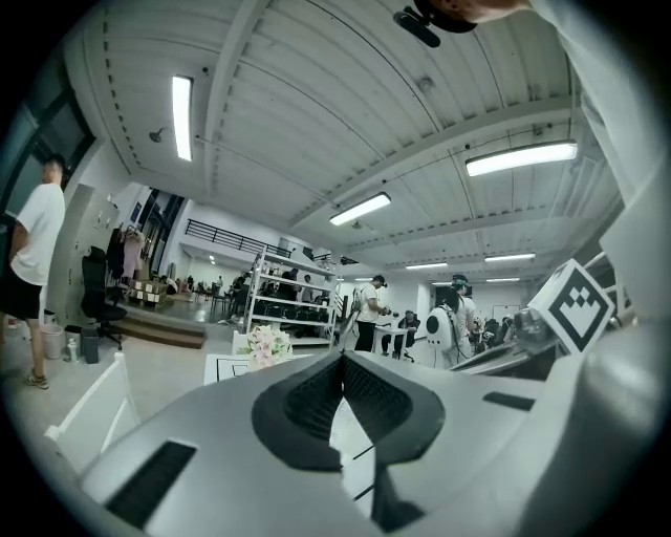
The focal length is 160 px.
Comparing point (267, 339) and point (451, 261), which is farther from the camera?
point (451, 261)

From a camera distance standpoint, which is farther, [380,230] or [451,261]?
[451,261]

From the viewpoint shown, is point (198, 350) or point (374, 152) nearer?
point (374, 152)

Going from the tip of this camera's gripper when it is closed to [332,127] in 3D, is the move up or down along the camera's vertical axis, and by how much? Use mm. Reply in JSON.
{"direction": "up", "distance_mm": 1605}

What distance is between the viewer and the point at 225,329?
2694mm

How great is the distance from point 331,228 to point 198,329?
3516 mm

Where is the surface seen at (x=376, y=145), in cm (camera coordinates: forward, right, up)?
(146.6, 43.4, 145.0)

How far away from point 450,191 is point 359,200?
57.31 inches

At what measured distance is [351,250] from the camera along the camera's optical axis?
460.1 centimetres

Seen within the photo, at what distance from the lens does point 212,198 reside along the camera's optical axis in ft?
8.223

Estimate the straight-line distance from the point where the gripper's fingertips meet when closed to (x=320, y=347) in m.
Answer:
3.819

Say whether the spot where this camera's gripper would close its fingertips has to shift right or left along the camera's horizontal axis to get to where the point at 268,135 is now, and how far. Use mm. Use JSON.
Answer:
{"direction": "left", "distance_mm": 835}

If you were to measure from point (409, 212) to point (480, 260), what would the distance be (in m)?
2.845

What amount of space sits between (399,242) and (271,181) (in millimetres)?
2957

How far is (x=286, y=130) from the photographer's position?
137.5 cm

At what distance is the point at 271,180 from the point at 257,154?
553mm

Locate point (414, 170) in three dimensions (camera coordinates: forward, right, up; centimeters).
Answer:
(169.6, 97.6, 132.4)

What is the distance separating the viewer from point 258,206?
3068 millimetres

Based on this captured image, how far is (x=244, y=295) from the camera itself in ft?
11.577

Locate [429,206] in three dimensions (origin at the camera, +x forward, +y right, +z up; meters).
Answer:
(2.319, 1.525, 1.134)

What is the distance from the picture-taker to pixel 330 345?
3612 millimetres

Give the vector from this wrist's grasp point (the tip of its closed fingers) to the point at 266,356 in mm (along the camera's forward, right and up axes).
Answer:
(411, -275, -256)

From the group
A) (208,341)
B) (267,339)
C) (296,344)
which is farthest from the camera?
(296,344)

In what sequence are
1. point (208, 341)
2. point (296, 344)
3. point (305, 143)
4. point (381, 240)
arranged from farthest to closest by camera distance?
point (381, 240) → point (296, 344) → point (208, 341) → point (305, 143)

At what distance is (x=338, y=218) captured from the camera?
2.576 metres

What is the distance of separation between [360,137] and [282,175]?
1.281 metres

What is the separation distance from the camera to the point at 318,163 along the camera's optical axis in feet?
6.093
